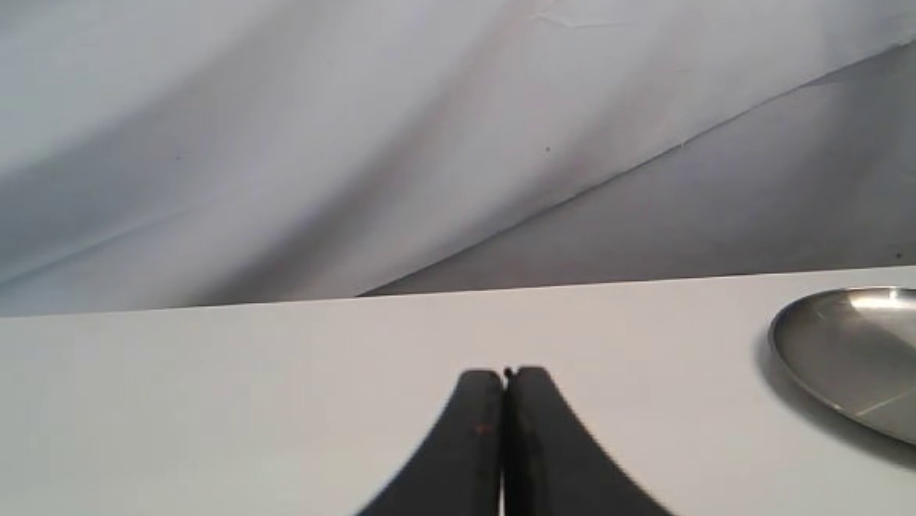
- the plate at (904, 361) axial distance ahead of gripper: 29.3 centimetres
- the plate at (904, 361) side-to-side offset from the gripper axis: 23.1 centimetres to the right
